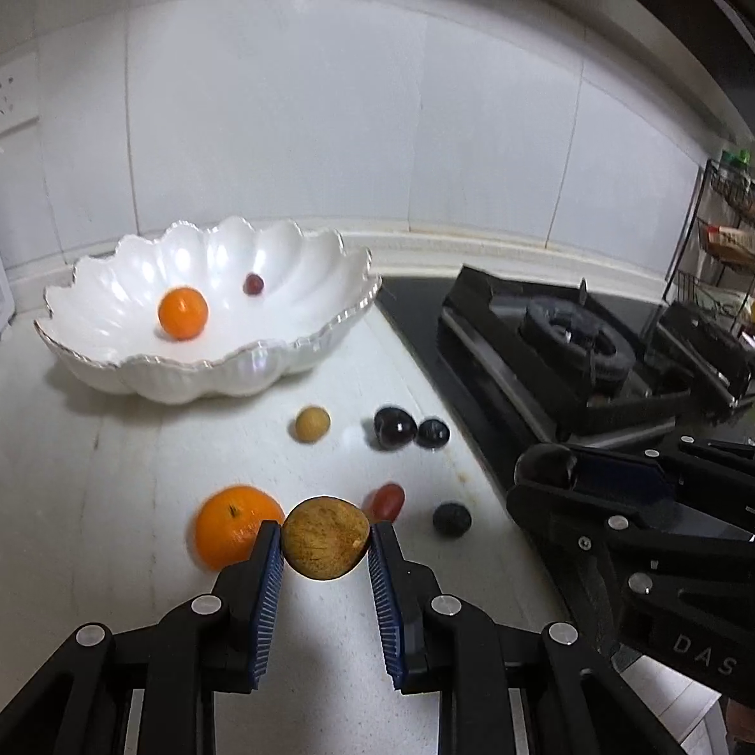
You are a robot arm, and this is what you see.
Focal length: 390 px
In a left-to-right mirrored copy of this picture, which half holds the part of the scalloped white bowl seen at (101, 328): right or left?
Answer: right
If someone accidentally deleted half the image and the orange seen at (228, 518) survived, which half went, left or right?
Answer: right
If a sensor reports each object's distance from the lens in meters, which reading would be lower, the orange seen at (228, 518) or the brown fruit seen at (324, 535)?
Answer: the brown fruit
